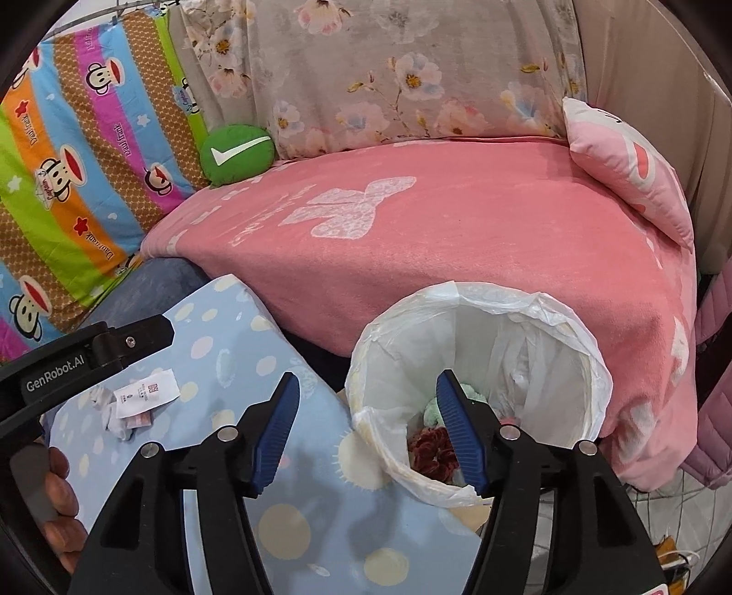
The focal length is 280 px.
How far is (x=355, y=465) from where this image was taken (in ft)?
0.719

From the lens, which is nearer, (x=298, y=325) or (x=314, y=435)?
(x=314, y=435)

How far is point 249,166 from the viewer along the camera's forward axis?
3.466 feet

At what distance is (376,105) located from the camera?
31.32 inches

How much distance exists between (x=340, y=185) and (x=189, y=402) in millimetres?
564

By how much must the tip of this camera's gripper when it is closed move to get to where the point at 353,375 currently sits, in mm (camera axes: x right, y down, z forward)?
(-15, 30, 144)

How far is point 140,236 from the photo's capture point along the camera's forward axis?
2.791 feet

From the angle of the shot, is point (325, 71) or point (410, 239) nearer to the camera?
point (410, 239)

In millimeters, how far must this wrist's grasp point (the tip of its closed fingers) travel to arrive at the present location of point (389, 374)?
205

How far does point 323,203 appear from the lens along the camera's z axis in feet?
1.874

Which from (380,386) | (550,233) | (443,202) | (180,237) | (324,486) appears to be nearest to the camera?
(324,486)

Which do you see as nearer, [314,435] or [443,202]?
[314,435]

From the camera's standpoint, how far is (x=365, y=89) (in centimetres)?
75.5

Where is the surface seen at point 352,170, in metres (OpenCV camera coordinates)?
(-0.041, -0.375, 0.714)

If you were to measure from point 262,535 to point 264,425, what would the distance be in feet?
0.647

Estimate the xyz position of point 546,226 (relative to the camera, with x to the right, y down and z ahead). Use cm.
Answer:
(26.0, -11.9, 34.4)

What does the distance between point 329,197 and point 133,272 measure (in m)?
0.873

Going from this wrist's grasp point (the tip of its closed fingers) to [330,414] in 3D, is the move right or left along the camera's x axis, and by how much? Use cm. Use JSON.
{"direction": "left", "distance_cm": 3.8}

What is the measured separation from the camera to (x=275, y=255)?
1.559 feet

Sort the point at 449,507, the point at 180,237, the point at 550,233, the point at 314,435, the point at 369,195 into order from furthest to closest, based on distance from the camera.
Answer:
the point at 180,237 > the point at 369,195 > the point at 550,233 > the point at 314,435 > the point at 449,507

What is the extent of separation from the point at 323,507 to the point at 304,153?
1.242 meters

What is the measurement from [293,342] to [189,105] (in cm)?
118.9

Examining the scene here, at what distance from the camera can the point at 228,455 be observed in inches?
2.61

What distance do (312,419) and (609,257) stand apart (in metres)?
0.417

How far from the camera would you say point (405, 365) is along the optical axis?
35.8 cm

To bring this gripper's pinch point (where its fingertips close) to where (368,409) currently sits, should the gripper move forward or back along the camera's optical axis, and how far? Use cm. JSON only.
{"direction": "forward", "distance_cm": 11.5}

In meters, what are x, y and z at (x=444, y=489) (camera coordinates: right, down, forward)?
(0.056, 0.132, 0.170)
